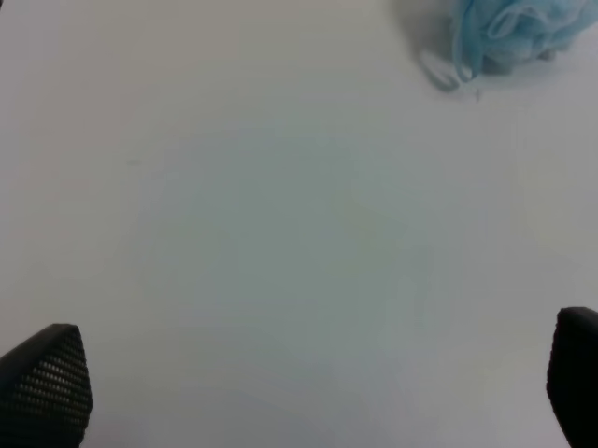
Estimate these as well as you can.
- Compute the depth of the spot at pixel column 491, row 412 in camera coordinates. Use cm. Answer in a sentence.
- It's about 35 cm away.
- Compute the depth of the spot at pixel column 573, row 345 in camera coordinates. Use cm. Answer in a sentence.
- It's about 11 cm away.
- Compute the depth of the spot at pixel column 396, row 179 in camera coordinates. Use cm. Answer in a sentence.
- It's about 45 cm away.
